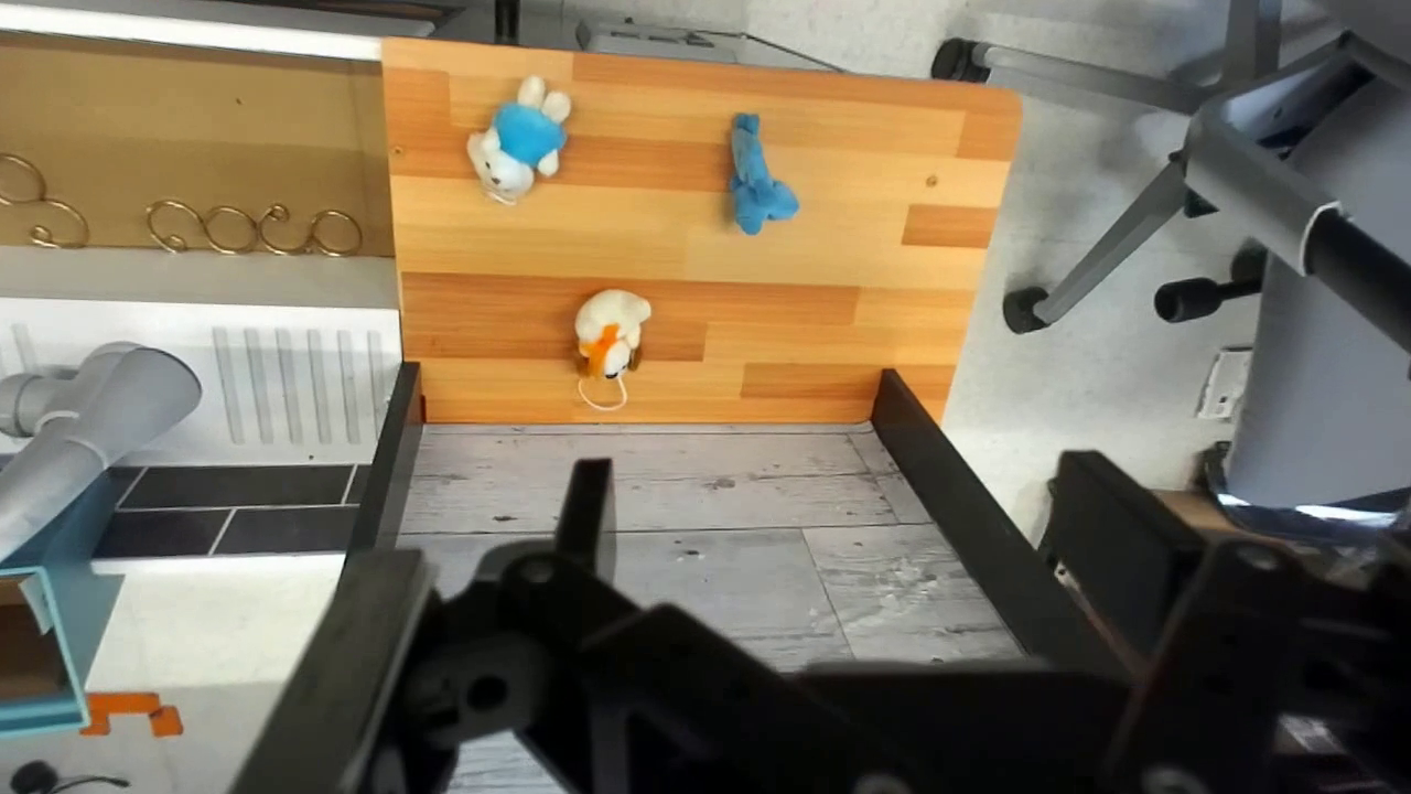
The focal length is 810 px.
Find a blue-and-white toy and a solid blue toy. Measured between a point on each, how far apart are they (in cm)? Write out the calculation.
Blue-and-white toy: pixel (516, 147), depth ≈ 45.9 cm
Solid blue toy: pixel (766, 202), depth ≈ 49.0 cm
Gap across the image ≈ 14.6 cm
Depth gap = 49.0 − 45.9 = 3.1 cm
Distance = √(gap across the image² + depth gap²) = √(14.6² + 3.1²) = 14.9 cm
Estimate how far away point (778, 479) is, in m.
0.548
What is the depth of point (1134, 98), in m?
1.017
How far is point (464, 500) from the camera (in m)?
0.513
